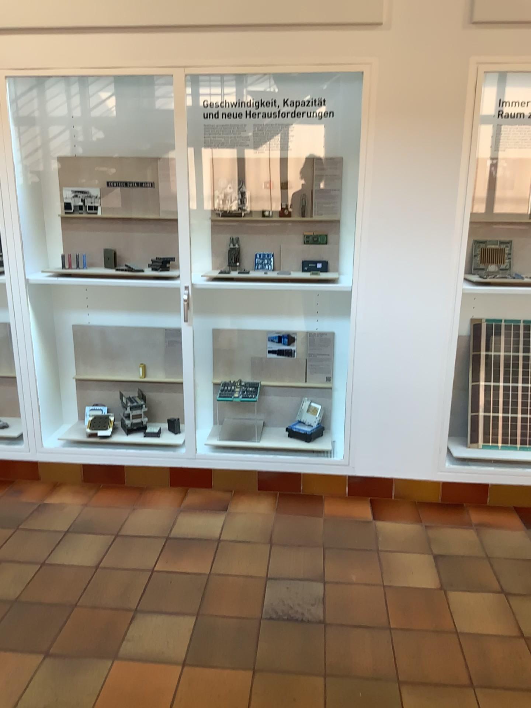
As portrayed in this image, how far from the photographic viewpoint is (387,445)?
10.3 ft

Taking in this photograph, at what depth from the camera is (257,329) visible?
3.40m

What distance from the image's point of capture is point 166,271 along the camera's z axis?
3195 mm

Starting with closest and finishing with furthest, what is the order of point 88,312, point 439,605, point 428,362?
point 439,605
point 428,362
point 88,312

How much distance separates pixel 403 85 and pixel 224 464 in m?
2.09

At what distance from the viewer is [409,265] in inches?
113

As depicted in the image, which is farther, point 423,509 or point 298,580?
point 423,509

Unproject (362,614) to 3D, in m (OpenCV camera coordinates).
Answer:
(0.38, 1.05, 2.31)

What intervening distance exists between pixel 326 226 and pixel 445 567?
1781mm

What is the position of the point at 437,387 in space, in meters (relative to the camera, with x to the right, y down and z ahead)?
(0.88, 0.21, 3.00)

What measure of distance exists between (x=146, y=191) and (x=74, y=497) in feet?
5.59

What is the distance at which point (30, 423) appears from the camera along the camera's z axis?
3.32 meters

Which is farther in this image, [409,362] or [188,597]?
[409,362]

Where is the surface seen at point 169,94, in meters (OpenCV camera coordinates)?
(-0.49, -1.29, 3.01)

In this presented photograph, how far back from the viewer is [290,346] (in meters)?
3.40

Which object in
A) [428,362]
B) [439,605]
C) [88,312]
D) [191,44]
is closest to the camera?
[439,605]

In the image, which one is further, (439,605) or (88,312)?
(88,312)

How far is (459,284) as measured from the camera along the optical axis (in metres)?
2.88

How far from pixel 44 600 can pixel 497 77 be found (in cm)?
324

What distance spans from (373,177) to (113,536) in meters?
2.10

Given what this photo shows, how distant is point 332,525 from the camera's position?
2.92 metres

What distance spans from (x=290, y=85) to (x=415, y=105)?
0.57 metres

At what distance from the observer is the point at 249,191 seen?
10.5ft
